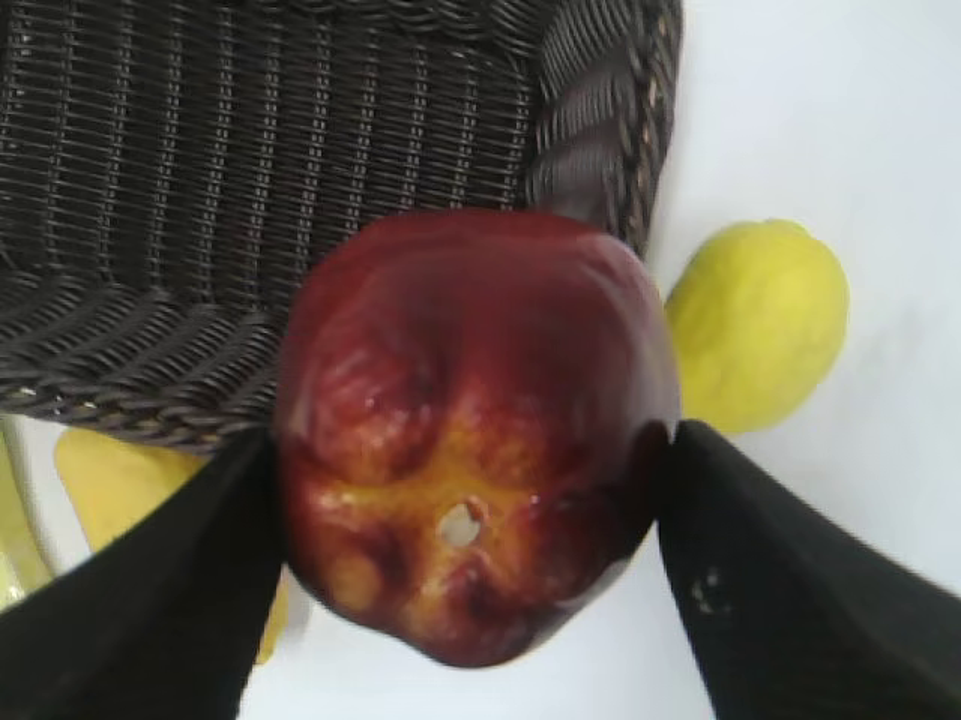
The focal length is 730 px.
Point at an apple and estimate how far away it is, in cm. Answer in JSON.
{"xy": [473, 429], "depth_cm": 9.0}
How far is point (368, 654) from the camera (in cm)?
31.9
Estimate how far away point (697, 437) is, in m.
0.112
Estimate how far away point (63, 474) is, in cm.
30.2
